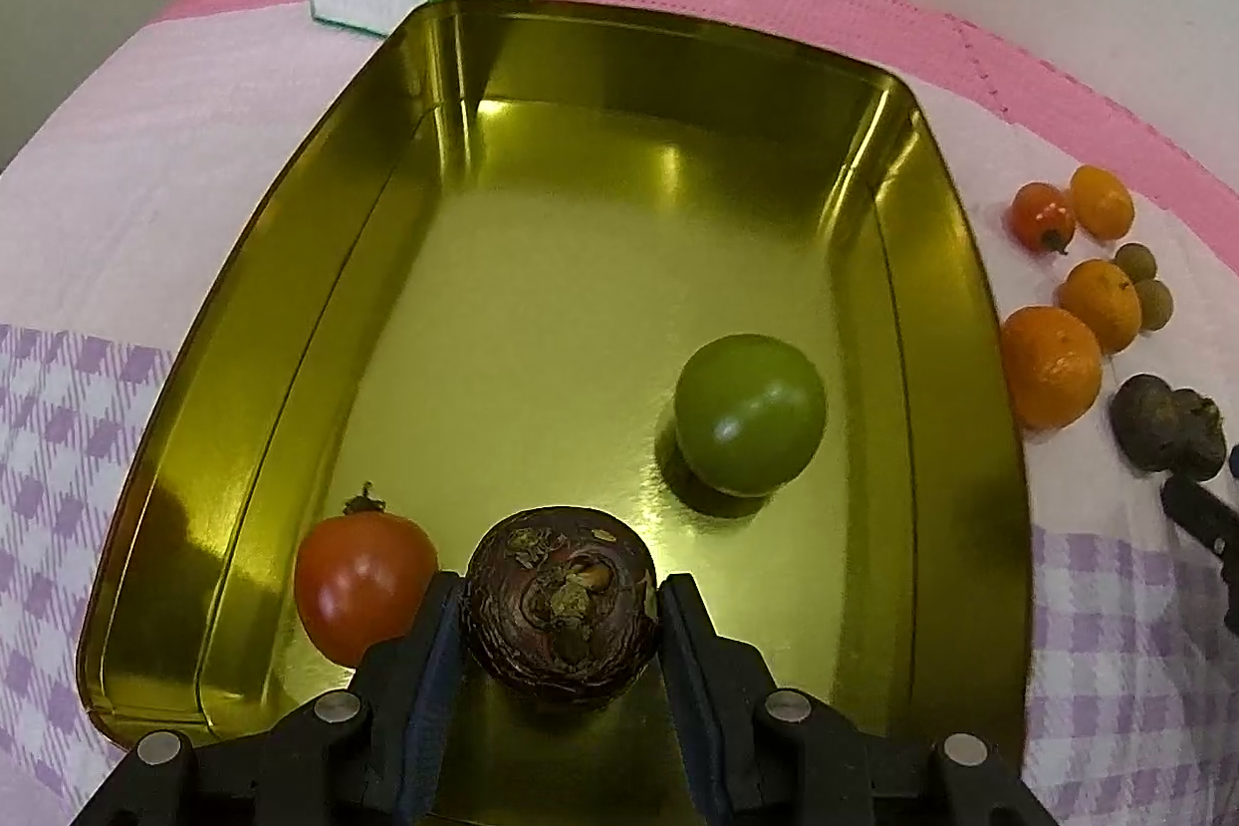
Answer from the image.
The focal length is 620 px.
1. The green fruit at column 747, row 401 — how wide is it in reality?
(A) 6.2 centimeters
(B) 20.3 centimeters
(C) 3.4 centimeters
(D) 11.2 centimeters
C
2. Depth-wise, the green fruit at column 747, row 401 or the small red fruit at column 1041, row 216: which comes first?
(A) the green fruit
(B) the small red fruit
A
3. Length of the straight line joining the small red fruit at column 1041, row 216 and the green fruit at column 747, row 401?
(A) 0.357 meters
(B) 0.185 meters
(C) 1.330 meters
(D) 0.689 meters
B
